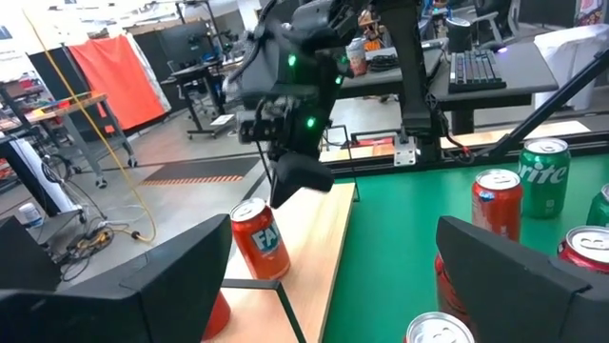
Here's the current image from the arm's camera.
A straight line from the surface at (96, 151) to the surface at (321, 208) would be 4.30 meters long.
Measured from the camera, the surface at (562, 21) is 3.64 meters away.
The surface at (96, 151) has a depth from the camera of 3.92 meters.
The extra depth of the surface at (48, 270) over the surface at (321, 208) is 1.55 meters.
The estimated depth of the surface at (200, 184) from the camera is 3.11 meters.
The surface at (206, 272) and the surface at (200, 184) are 3.20 meters apart.
A straight line from the surface at (376, 279) to the surface at (562, 21) would be 4.74 meters long.
